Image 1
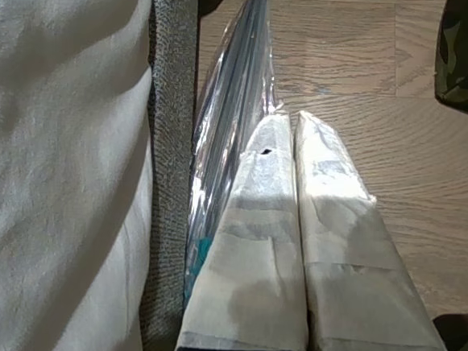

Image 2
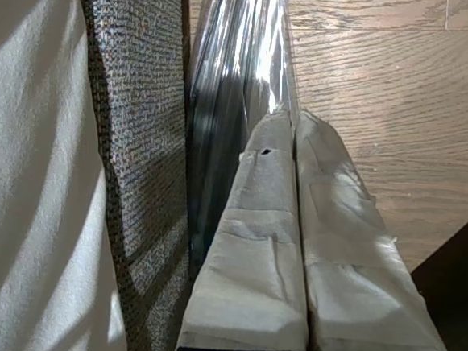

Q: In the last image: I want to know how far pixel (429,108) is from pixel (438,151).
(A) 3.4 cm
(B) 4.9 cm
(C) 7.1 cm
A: (B) 4.9 cm
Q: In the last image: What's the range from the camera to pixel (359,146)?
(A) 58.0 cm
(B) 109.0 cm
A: (A) 58.0 cm
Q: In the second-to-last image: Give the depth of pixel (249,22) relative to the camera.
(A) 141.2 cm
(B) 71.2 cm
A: (B) 71.2 cm
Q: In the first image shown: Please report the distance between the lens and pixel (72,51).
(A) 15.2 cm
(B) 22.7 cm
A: (B) 22.7 cm
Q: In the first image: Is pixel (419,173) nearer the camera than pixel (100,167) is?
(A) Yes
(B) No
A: (B) No
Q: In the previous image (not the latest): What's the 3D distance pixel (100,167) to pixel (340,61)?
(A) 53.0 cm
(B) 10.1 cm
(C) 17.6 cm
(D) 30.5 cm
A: (A) 53.0 cm
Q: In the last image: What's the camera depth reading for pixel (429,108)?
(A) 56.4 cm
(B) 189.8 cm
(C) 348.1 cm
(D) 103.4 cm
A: (A) 56.4 cm
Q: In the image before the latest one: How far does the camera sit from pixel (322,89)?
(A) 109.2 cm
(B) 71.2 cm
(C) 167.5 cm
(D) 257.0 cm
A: (B) 71.2 cm
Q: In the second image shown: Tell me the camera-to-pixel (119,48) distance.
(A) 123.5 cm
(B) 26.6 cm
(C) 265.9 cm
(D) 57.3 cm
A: (B) 26.6 cm
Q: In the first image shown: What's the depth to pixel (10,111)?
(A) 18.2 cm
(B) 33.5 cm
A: (A) 18.2 cm
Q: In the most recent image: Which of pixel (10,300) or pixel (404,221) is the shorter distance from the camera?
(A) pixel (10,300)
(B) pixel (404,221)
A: (A) pixel (10,300)
